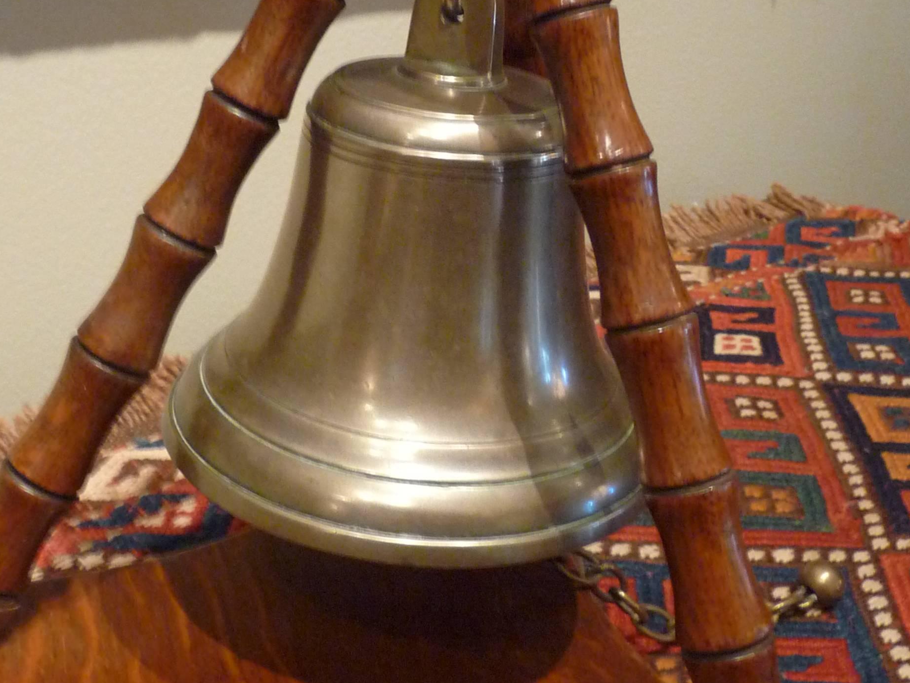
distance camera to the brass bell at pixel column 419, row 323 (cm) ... 43.3
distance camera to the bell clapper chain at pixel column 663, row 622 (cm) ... 51.7
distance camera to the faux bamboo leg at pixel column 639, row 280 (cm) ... 39.3
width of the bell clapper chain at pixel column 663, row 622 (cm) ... 0.9
